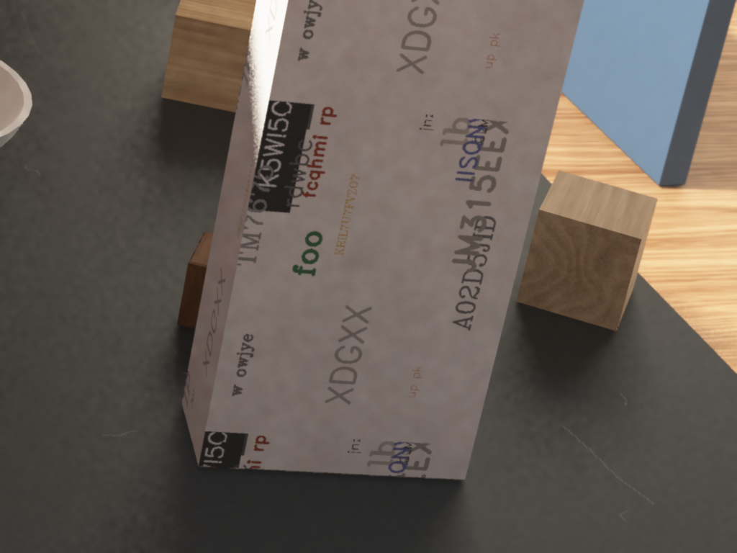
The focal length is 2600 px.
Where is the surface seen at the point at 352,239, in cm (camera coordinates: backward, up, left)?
(-78.2, 1.1, 0.5)

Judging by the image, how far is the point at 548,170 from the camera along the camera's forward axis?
8.915ft

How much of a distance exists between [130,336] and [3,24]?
0.832ft

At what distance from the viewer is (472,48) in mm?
758

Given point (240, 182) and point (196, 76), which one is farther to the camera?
point (196, 76)

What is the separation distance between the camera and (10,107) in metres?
0.97

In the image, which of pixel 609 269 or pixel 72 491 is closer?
pixel 72 491

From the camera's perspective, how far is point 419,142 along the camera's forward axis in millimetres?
770

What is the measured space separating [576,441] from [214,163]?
8.31 inches

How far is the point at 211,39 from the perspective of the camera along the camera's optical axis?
1.04 meters

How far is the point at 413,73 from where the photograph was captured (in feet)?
2.49

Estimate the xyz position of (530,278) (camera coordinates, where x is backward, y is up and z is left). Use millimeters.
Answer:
(-947, -1, -59)

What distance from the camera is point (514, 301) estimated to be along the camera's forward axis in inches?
37.49

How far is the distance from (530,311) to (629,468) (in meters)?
0.10

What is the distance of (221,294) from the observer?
31.34 inches

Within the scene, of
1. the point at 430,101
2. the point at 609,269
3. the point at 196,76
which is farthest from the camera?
the point at 196,76

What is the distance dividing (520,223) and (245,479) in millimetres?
118

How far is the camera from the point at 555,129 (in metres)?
2.81

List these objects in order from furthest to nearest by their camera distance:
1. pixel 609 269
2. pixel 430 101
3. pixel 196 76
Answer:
1. pixel 196 76
2. pixel 609 269
3. pixel 430 101

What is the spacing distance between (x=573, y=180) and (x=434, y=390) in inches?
6.84

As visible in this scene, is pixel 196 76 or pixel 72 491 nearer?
pixel 72 491

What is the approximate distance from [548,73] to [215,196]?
0.24 metres

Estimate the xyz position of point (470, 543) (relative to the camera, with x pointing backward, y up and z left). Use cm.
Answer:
(-80.3, -8.2, -3.1)
